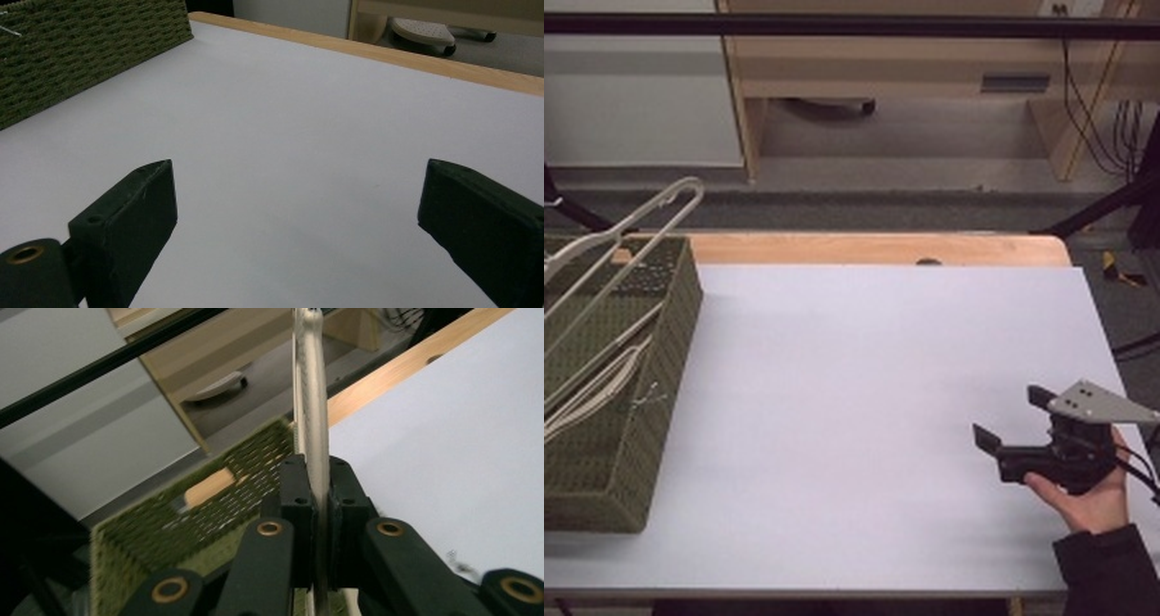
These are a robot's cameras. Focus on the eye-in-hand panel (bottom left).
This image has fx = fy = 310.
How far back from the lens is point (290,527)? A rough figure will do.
About 7 cm.
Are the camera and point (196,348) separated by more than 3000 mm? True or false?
False.
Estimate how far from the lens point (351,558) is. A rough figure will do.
About 8 cm.
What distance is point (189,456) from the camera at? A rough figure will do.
About 159 cm.
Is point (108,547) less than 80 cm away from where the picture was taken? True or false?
True.
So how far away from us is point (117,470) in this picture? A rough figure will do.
About 143 cm.
